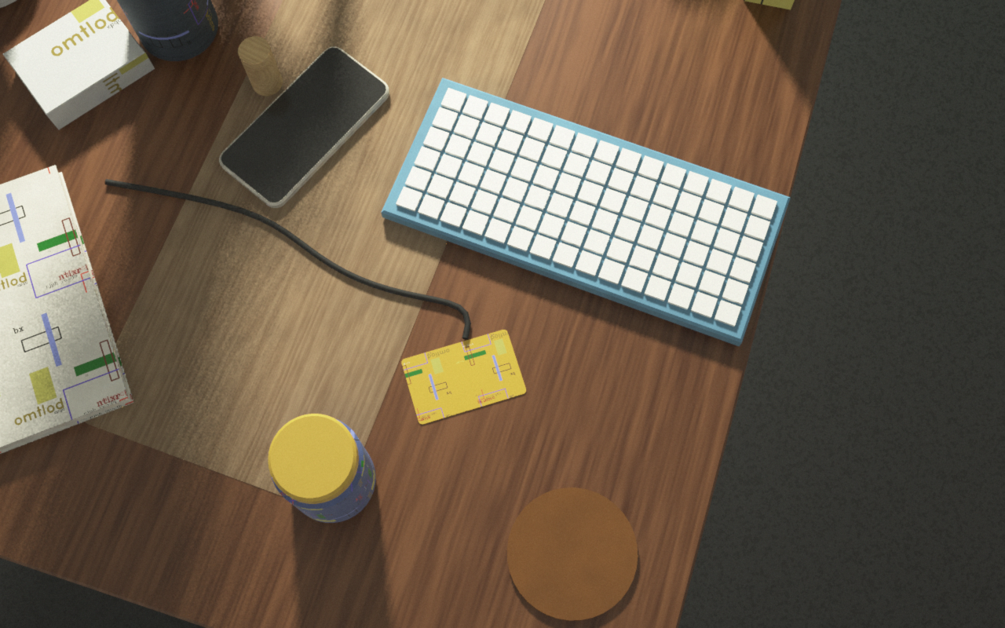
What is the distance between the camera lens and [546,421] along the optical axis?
33.52 inches

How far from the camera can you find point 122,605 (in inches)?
64.24

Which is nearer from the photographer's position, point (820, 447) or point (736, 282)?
point (736, 282)

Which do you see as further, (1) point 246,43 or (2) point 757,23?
(2) point 757,23

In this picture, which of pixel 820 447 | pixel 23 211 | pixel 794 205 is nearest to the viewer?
pixel 23 211

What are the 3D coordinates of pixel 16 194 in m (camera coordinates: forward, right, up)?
(0.896, -0.390, 0.096)

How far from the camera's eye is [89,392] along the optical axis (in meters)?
0.846

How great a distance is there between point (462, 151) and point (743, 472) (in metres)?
0.953

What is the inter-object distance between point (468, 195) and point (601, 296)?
13.3 centimetres

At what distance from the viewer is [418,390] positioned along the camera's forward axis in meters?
0.859

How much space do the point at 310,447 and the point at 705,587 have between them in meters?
1.033

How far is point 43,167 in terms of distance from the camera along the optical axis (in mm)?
919

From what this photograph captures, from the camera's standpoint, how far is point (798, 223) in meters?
1.810

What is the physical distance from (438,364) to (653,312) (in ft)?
0.564

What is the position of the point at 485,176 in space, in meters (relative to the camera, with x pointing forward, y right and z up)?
(0.896, -0.014, 0.111)

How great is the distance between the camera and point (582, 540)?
820mm

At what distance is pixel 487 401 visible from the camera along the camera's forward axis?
0.856 m
